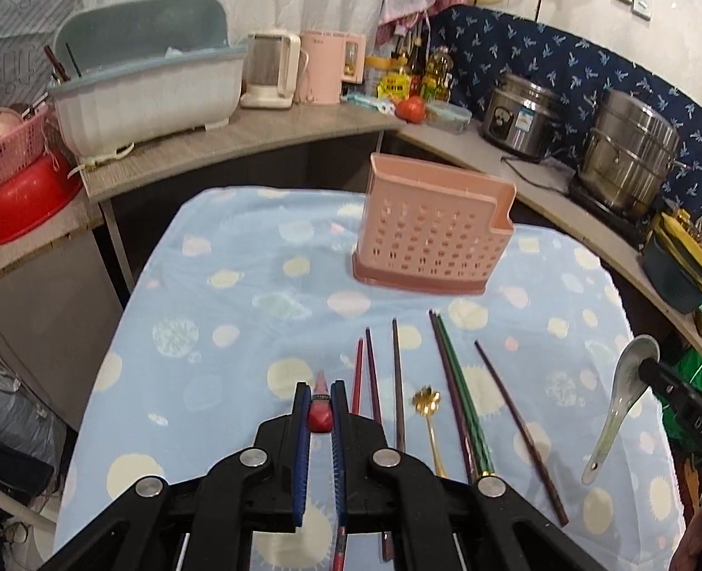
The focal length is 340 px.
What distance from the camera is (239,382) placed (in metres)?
0.300

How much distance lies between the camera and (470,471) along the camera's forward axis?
26.5 centimetres

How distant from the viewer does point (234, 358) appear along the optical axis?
31.8 cm

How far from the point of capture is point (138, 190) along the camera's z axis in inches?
19.98

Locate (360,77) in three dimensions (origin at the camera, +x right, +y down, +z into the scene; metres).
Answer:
(0.040, -0.613, 0.873)

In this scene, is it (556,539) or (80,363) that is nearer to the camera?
(556,539)

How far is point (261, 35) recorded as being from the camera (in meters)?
0.690

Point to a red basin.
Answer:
(21,204)

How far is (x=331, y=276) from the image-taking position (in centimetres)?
42.3

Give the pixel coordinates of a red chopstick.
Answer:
(321, 420)

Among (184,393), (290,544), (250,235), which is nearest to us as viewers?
(290,544)

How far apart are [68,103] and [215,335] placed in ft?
1.618

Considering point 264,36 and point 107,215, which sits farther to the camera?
point 264,36

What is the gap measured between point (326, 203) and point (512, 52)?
115.5 cm

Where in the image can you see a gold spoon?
(428,410)

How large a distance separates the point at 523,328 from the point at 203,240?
45.0cm

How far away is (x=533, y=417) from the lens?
0.316 metres

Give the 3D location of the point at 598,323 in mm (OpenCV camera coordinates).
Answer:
(395, 53, 436)

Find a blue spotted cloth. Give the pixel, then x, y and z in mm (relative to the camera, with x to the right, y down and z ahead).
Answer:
(220, 302), at (-148, 18, 368)

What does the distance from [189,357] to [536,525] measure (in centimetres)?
32.9

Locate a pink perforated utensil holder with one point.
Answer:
(430, 235)

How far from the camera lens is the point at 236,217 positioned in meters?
0.475
